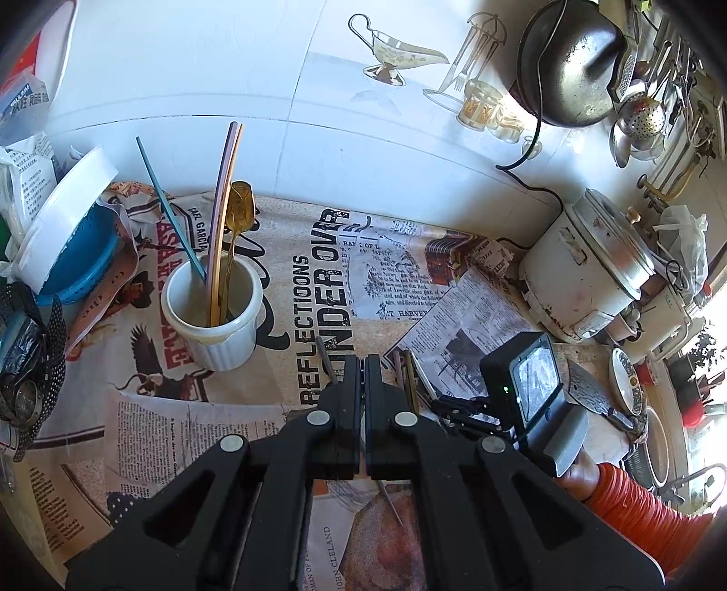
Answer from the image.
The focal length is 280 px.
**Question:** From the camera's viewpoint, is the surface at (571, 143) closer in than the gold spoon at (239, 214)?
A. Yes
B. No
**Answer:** B

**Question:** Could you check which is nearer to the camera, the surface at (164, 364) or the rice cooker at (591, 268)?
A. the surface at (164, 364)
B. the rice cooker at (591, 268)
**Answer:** A

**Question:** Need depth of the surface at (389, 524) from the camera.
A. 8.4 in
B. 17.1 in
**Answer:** A

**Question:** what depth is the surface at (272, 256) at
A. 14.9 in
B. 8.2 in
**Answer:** A

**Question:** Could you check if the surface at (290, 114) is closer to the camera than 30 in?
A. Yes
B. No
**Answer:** A

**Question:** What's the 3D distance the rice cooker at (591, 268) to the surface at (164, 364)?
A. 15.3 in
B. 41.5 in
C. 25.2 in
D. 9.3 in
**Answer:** C

